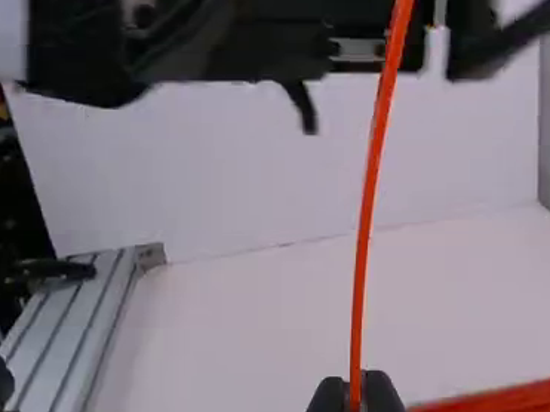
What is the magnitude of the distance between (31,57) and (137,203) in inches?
24.12

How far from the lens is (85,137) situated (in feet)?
2.802

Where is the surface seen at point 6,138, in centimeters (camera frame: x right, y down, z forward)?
(-71.8, -18.4, 166.8)

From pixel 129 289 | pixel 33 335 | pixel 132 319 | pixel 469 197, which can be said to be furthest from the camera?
pixel 469 197

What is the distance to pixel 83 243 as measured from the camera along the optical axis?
3.002ft

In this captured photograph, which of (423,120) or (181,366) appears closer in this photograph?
(181,366)

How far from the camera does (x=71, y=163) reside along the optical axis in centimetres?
86.8

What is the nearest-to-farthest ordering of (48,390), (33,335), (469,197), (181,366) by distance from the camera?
1. (48,390)
2. (181,366)
3. (33,335)
4. (469,197)

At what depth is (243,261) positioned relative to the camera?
2.956 feet

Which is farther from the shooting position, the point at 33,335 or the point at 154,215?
the point at 154,215

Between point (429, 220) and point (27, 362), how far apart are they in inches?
23.46

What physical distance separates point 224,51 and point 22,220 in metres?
1.713

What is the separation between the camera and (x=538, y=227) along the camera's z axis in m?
0.857

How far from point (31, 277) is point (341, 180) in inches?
18.12

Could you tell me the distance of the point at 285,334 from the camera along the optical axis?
71.3 cm

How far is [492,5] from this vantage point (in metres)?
0.204

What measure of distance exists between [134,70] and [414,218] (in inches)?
31.11

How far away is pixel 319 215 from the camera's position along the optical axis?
0.914 m

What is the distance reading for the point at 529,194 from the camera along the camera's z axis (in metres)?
0.924

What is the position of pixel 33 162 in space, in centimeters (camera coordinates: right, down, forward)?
(-33.7, -6.2, 86.5)

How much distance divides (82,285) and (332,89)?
17.49 inches

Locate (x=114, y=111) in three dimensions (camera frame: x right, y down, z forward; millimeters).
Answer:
(-220, -132, 841)
